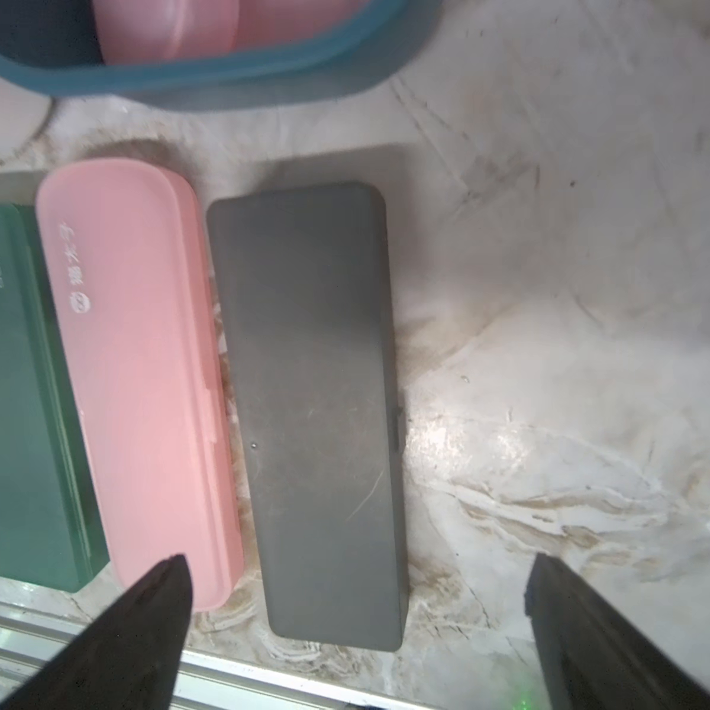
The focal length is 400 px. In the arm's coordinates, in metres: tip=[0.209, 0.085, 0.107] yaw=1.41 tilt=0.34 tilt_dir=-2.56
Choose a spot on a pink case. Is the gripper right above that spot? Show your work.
Pink case: at (119, 210)
Where the gripper would land: (412, 424)
Offset right in the picture: about -0.127 m
Offset up in the picture: about 0.089 m
Picture right, in the arm's axes = (cos(yaw), sin(yaw)) = (cos(1.41), sin(1.41)) = (0.160, 0.987)
Picture up, in the arm's axes = (-sin(yaw), cos(yaw)) = (-0.987, 0.160)
Move = offset right * picture right + offset up * picture up = -0.127 * (0.160, 0.987) + 0.089 * (-0.987, 0.160) = (-0.108, -0.111) m
Target = tip + move = (0.209, 0.085) + (-0.108, -0.111) = (0.101, -0.026) m
Distance to move = sqrt((-0.108)^2 + (-0.111)^2) = 0.155 m
Lined up (within 0.02 m)? 0.155 >= 0.02, so no
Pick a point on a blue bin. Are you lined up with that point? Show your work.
Blue bin: at (32, 40)
Where the gripper would land: (412, 424)
Offset right in the picture: about -0.135 m
Offset up in the picture: about 0.141 m
Picture right, in the arm's axes = (cos(yaw), sin(yaw)) = (cos(1.41), sin(1.41)) = (0.160, 0.987)
Picture up, in the arm's axes = (-sin(yaw), cos(yaw)) = (-0.987, 0.160)
Move = offset right * picture right + offset up * picture up = -0.135 * (0.160, 0.987) + 0.141 * (-0.987, 0.160) = (-0.161, -0.111) m
Target = tip + move = (0.209, 0.085) + (-0.161, -0.111) = (0.048, -0.026) m
Distance to move = sqrt((-0.161)^2 + (-0.111)^2) = 0.196 m
Lined up (within 0.02 m)? 0.196 >= 0.02, so no
